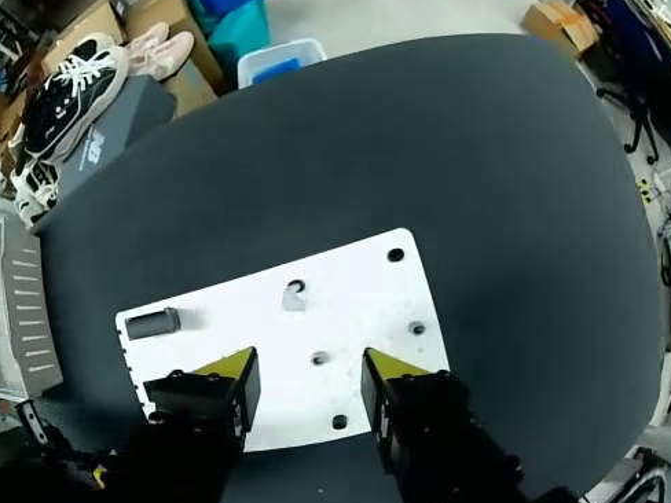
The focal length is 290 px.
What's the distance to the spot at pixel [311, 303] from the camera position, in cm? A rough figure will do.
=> about 23 cm
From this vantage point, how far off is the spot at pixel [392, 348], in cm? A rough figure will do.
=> about 22 cm
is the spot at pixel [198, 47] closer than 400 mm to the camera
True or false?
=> false
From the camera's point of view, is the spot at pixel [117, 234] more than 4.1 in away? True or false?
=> true
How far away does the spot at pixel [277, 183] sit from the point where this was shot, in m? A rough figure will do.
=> about 0.25 m
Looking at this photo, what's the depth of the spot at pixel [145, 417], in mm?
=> about 227 mm
